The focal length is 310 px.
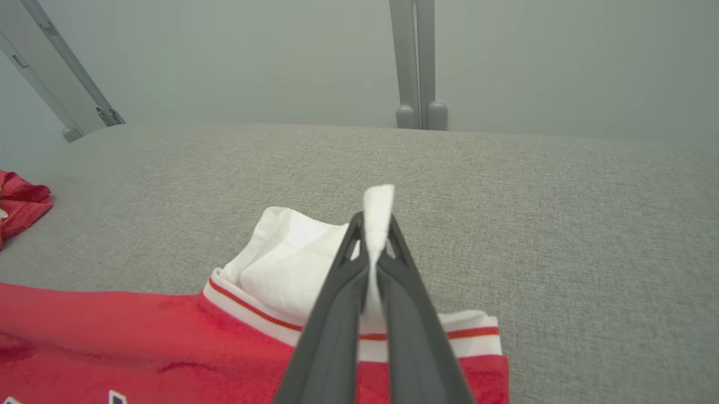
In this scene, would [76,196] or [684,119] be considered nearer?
[76,196]

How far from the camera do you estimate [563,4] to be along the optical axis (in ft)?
1.46

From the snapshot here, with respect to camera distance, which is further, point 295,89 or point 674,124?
point 295,89

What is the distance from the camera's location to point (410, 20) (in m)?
0.53

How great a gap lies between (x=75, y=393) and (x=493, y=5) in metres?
0.64

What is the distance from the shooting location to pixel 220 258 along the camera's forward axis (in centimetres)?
23.5

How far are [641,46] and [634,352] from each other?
20.24 inches

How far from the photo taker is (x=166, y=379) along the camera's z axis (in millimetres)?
172

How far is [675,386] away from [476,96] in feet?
1.78

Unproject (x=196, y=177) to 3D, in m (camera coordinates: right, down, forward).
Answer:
(-0.175, -0.027, 0.331)

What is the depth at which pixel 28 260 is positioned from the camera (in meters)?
0.28

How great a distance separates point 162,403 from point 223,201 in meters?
0.17

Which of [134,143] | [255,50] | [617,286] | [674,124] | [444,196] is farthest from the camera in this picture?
[255,50]

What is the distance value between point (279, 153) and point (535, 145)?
0.26m

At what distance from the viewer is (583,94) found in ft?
1.69

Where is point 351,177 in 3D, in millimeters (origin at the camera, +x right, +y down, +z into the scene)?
(-7, -23, 284)

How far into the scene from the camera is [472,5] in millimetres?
488

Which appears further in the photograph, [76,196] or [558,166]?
[76,196]

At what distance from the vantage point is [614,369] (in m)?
0.14

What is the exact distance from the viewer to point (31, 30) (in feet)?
2.70

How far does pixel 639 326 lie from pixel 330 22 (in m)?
0.61

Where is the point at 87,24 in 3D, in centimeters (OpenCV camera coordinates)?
(-72.8, -47.5, 79.2)

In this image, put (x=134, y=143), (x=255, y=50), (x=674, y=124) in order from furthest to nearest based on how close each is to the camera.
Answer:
(x=255, y=50) → (x=674, y=124) → (x=134, y=143)
